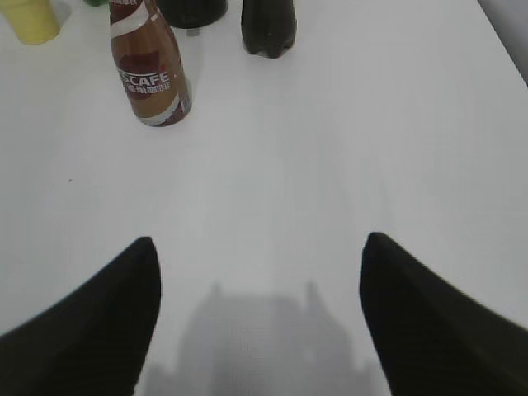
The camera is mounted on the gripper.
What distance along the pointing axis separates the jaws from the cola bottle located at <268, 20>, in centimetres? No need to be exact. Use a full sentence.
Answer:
Ignoring sideways offset, the cola bottle located at <268, 20> is ahead of the fingertips along the tool axis by 31 centimetres.
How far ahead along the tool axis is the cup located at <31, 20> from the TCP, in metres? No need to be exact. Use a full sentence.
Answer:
Along the tool axis, the cup located at <31, 20> sits beyond the tool tip by 0.37 metres.
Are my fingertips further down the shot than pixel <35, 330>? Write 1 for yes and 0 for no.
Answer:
0.
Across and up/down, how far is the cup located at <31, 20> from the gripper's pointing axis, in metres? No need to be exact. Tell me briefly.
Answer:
Move 0.24 metres to the left and 0.05 metres up.
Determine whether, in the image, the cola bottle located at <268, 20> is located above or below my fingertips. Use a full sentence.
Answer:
In the image, the cola bottle located at <268, 20> is above the fingertips.
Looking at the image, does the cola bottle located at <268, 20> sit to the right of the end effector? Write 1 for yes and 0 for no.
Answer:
1
